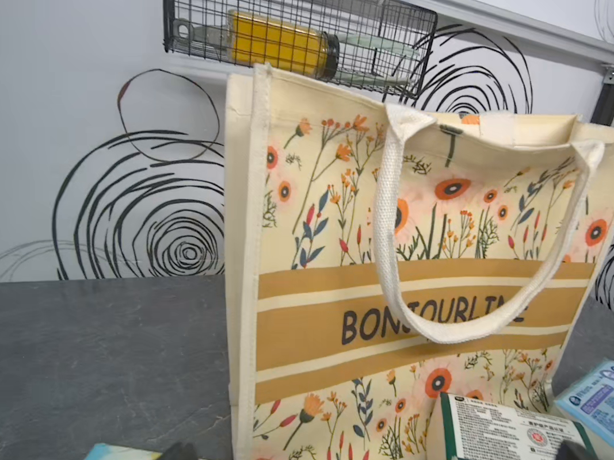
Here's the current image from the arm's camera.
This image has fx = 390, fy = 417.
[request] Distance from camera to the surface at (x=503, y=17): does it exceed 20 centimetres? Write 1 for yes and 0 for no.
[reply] 1
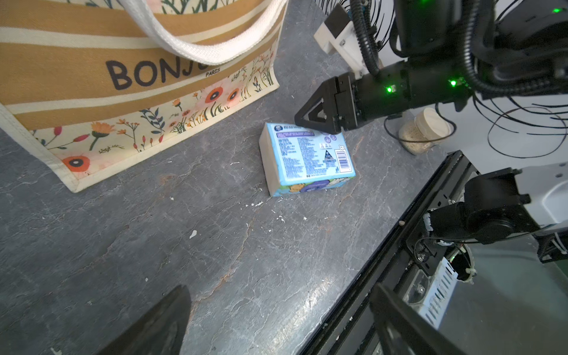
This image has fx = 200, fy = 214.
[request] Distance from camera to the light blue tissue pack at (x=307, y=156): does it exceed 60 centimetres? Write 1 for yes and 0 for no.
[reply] 0
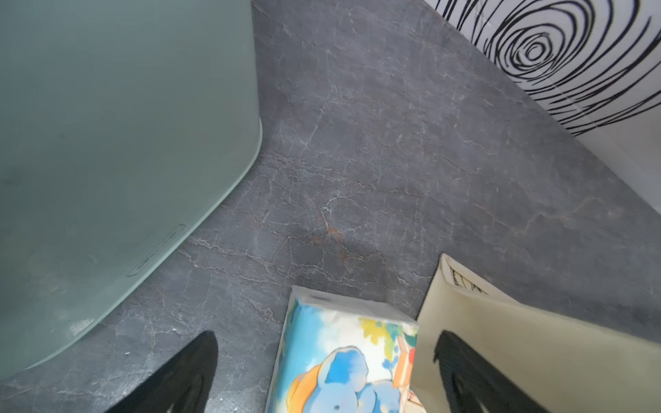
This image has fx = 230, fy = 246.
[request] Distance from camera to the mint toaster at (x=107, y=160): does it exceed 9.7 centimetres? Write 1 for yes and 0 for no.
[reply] 0
